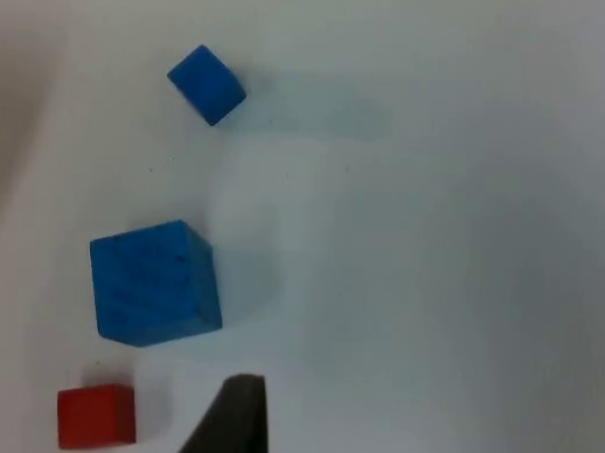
[request] Estimate the distance from the camera to the red block at (96, 417).
[reply] 35.1 cm
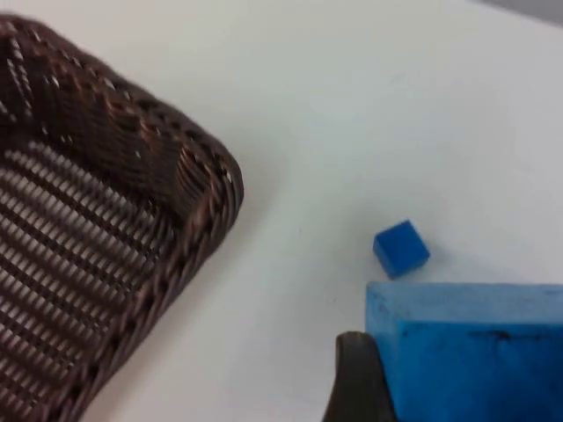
[request] Estimate the distance from the camera to pixel (254, 303).
[reply] 39.7 cm
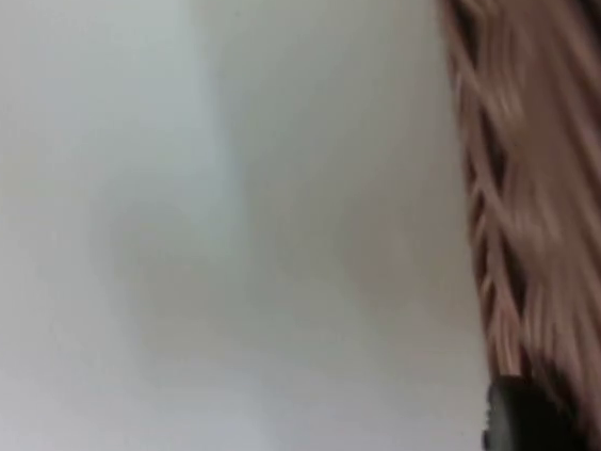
[request] Estimate the distance from the camera to pixel (329, 429).
[reply] 14.8 cm
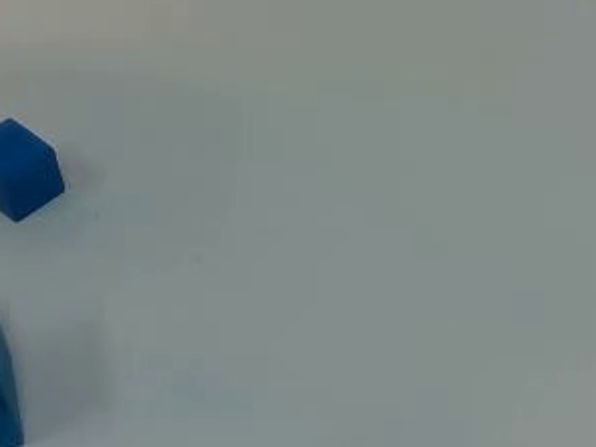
[request] Estimate the distance from the camera to the small blue cube at (13, 170).
[reply] 53.3 cm
